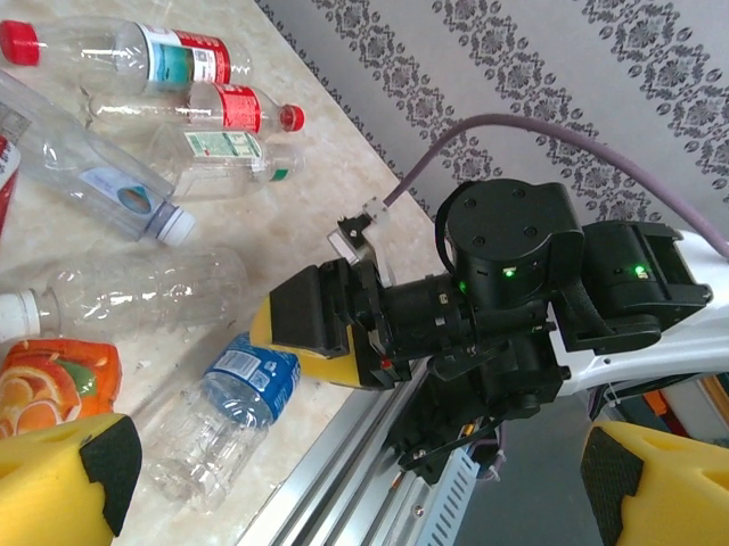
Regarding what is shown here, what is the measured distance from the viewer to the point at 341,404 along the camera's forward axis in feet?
1.414

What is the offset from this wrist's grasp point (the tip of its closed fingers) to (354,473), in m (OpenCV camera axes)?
(-0.003, 0.144, 0.309)

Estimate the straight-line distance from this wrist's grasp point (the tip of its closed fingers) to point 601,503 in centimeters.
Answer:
4.9

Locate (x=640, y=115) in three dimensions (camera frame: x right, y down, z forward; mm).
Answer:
(362, -206, 566)

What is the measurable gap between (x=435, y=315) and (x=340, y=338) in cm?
6.4

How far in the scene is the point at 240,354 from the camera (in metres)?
0.335

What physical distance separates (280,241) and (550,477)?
46.3 cm

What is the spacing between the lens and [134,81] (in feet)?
1.351

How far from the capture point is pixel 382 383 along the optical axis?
348 mm

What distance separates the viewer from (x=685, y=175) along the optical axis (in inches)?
22.47

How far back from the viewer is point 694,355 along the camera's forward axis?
38.0cm

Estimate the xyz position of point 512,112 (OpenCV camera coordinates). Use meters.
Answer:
(0.222, -0.236, 0.637)

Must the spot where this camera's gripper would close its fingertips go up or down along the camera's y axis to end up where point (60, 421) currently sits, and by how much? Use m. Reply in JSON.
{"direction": "down", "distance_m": 0.043}

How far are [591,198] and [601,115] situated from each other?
11.4 centimetres

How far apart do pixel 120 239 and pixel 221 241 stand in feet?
0.294

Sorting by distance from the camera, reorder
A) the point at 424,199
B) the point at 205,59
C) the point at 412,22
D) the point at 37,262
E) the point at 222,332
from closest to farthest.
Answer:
the point at 37,262 → the point at 222,332 → the point at 205,59 → the point at 412,22 → the point at 424,199

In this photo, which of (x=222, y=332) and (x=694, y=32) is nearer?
(x=222, y=332)

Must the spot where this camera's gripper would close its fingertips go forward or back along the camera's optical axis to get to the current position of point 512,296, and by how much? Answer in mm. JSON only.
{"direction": "forward", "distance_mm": 161}

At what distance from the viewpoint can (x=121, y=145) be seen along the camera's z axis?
405mm

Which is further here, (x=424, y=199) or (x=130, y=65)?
(x=424, y=199)

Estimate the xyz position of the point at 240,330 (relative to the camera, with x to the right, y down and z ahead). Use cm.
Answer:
(-10.3, 4.8, 40.0)

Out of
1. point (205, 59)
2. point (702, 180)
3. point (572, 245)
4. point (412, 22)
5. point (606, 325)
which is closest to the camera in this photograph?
point (572, 245)

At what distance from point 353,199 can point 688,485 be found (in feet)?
1.795

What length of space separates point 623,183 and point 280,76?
1.625 ft

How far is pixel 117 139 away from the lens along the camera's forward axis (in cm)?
40.5

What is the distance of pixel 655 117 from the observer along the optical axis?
55.8 centimetres

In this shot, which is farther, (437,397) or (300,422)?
(437,397)
